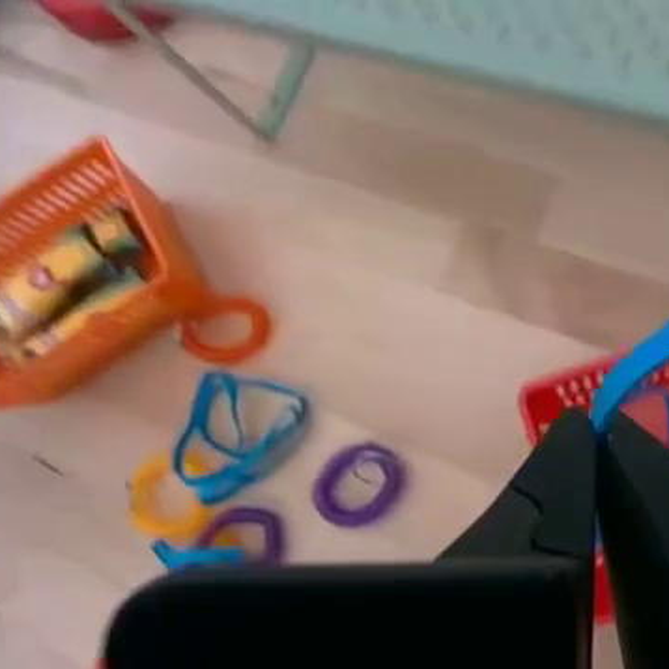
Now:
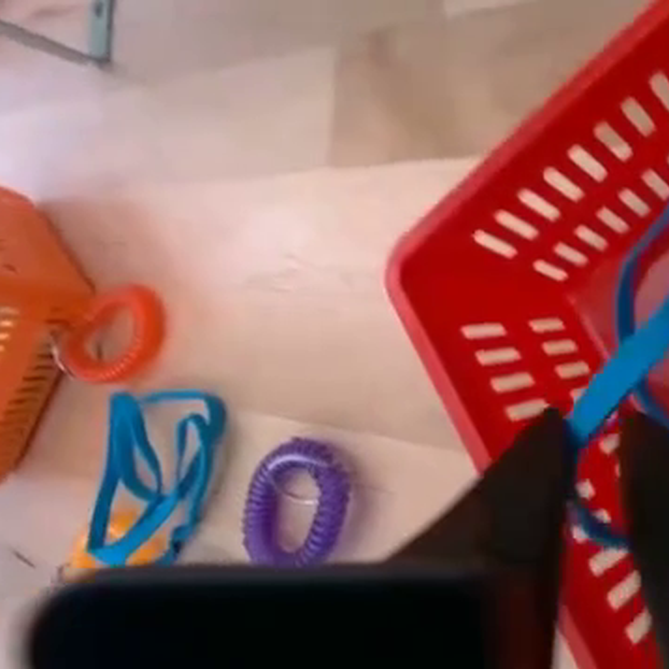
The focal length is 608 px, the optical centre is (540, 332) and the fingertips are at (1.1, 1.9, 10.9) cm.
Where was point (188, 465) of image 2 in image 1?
[270, 436]
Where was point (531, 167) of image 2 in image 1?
[602, 369]
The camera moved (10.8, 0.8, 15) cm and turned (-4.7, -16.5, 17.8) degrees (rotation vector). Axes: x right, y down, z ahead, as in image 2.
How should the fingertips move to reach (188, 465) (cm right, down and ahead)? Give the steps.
In image 1: (270, 436)
Lens distortion: small
Without the rotation = (270, 436) rotated by (4.7, 16.5, -17.8) degrees = (493, 425)
Parallax in x = 493 - 188 = 305 px
Pixels from centre = 493 - 540 = -47 px
Depth = (focal length * move right - pixels from centre * move ahead) / parallax = (608 * 10.8 - (-47) * 15) / 305 = (6566.4 - (-705)) / 305 = 7271.4 / 305 = 23.8 cm
Right of the camera ≈ -13.9 cm
Down from the camera ≈ 5.3 cm
Offset = (right, down, depth) - fingertips = (-13.9, 5.3, 23.8) - (1.1, 1.9, 10.9) = (-15.0, 3.4, 12.9) cm
Between the fingers? no
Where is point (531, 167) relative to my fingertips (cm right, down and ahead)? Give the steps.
In image 1: (602, 369)
Lens distortion: small
Without the rotation = (602, 369) rotated by (4.7, 16.5, -17.8) degrees = (788, 270)
Parallax in x = 788 - 531 = 257 px
Pixels from centre = 788 - 540 = 248 px
Depth = (focal length * move right - pixels from centre * move ahead) / parallax = (608 * 10.8 - 248 * 15) / 257 = (6566.4 - 3720) / 257 = 2846.4 / 257 = 11.1 cm
Right of the camera = (x - centre x) * depth / focal length = (531 - 540) * 11.1 / 608 = -0.2 cm
Down from the camera = (y - centre y) * depth / focal length = (167 - 332) * 11.1 / 608 = -3.0 cm
Offset = (right, down, depth) - fingertips = (-0.2, -3.0, 11.1) - (1.1, 1.9, 10.9) = (-1.3, -4.9, 0.2) cm
Between the fingers? no
